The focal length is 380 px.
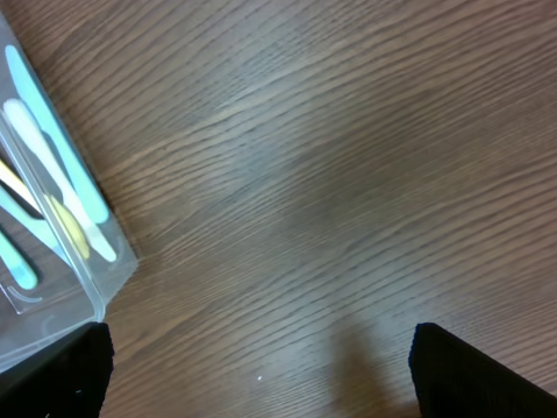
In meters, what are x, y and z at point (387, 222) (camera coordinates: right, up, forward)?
(0.098, -0.013, 0.349)

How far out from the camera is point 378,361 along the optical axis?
384 millimetres

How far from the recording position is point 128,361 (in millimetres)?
403

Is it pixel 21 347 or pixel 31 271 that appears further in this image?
pixel 31 271

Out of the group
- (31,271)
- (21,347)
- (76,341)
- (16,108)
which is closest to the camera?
(76,341)

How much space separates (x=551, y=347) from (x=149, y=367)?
402 mm

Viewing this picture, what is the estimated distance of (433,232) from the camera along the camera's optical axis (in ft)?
1.14

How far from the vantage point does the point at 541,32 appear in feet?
1.00

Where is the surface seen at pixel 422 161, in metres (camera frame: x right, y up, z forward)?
(0.124, 0.041, 0.334)

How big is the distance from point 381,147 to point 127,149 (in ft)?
0.76

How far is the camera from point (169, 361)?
0.40 m

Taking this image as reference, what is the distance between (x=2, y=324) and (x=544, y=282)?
549 millimetres

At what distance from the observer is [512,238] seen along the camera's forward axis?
0.35 m

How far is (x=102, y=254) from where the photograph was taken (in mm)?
361

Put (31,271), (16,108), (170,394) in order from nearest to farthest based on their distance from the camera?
(16,108)
(31,271)
(170,394)

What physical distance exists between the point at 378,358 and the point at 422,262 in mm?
108

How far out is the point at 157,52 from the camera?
32.3cm

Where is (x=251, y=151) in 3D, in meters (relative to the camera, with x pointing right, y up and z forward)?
(-0.025, 0.051, 0.340)

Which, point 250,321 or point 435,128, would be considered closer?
point 435,128

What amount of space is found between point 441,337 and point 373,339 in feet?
1.04

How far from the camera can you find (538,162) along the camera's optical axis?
32.9cm

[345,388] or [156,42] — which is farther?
[345,388]

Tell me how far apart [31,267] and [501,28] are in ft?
1.59
